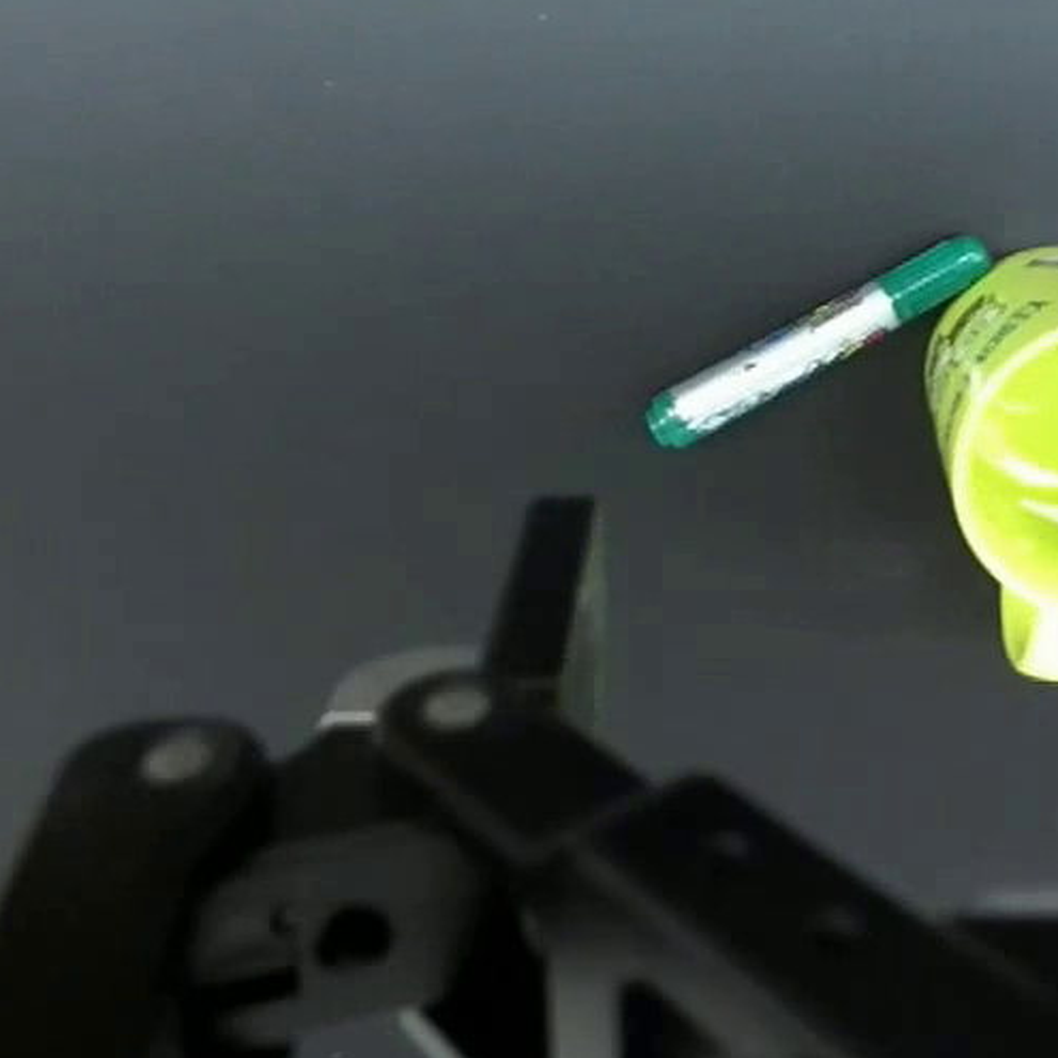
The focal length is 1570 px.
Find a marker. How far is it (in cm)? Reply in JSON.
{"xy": [811, 343], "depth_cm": 49.1}
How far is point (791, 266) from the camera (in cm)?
50.4
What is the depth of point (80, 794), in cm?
10.4
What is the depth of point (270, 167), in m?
0.50
